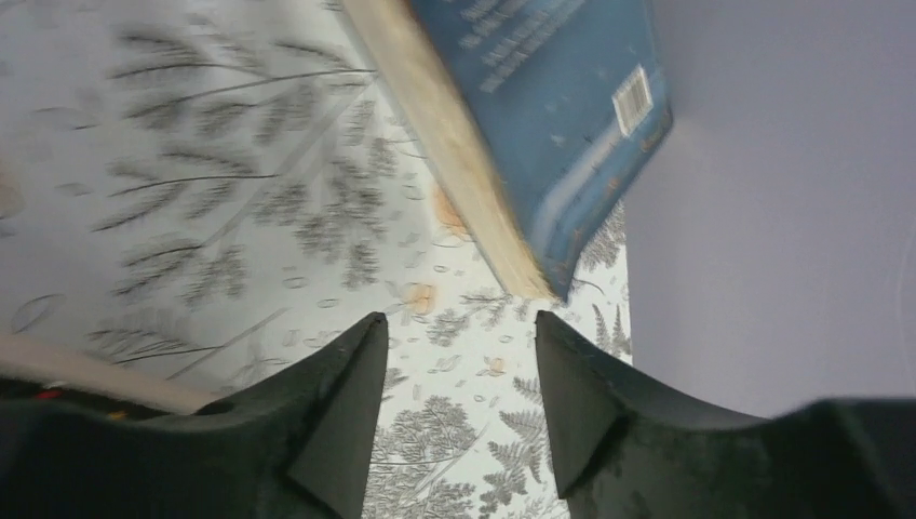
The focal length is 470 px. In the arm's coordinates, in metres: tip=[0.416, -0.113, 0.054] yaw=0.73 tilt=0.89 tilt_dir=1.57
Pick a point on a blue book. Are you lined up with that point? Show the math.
Blue book: at (526, 80)
Spot straight below the gripper: (380, 285)
Gap right in the picture ≈ 0.056 m
Gap up in the picture ≈ 0.079 m
Picture right, in the arm's axes = (cos(yaw), sin(yaw)) = (cos(0.73), sin(0.73)) = (0.745, 0.667)
Picture up, in the arm's axes = (-sin(yaw), cos(yaw)) = (-0.667, 0.745)
Move = gap right × picture right + gap up × picture up = 0.056 × (0.745, 0.667) + 0.079 × (-0.667, 0.745) = (-0.011, 0.096) m
Goal = tip + move = (0.416, -0.113) + (-0.011, 0.096) = (0.405, -0.017) m
Length of the move = √((-0.011)² + 0.096²) = 0.097 m
Lined up (within 0.02 m)? 0.097 ≥ 0.02, so no
